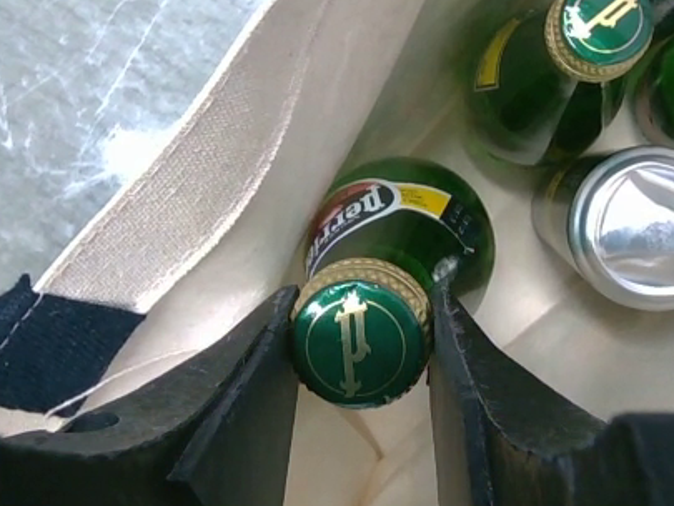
Operator: Okay, how far behind the spot at <381, 375> does the spot at <120, 173> sit (millimeters)? Use a full sentence.
Robot: The difference in camera distance, the spot at <120, 173> minus the spot at <381, 375>, is 267 mm.
Operator: Answer this for the image: the spot at <120, 64> closer to the camera than the spot at <626, 168>? Yes or no?
Robot: No
Operator: Find the distance between the spot at <128, 163> and the camera. Measure in millimeters. Use a full sentence.
Robot: The spot at <128, 163> lies at roughly 392 mm from the camera.
Operator: Estimate the distance between the camera and the spot at <515, 237>. Measure in millimeters. Use a full sentence.
Robot: The camera depth at the spot at <515, 237> is 357 mm.
Operator: Estimate how far from the lens the spot at <293, 317> is. Measure in millimeters. Use a full sentence.
Robot: From where the picture was taken, the spot at <293, 317> is about 131 mm away.
